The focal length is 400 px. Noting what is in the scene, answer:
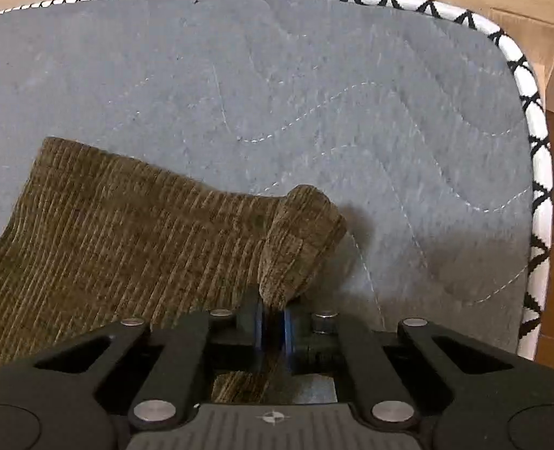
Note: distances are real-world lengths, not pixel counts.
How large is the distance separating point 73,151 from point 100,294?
0.332 ft

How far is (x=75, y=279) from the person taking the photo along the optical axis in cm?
21.3

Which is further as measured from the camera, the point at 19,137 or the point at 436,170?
the point at 19,137

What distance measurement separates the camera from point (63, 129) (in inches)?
11.09

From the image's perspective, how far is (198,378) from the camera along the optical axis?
73 mm

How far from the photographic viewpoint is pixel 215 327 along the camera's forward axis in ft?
0.319

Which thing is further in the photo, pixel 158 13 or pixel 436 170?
pixel 158 13

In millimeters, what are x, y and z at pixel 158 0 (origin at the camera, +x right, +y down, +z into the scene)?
(-116, -216, 335)

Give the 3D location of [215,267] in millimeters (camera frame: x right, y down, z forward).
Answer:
(-30, 21, 195)

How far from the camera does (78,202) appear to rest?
0.752ft

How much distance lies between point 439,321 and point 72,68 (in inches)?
14.00

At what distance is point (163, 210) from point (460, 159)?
0.164m

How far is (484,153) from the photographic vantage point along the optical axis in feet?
0.648

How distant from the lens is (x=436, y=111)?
215 mm

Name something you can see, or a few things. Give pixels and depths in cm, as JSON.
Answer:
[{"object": "grey quilted mattress", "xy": [333, 79], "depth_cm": 24.0}, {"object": "olive-brown corduroy pants", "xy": [127, 247], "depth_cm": 21.3}]

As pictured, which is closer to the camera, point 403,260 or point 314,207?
point 314,207

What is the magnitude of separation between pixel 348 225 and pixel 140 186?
0.120m

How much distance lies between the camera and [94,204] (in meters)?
0.227
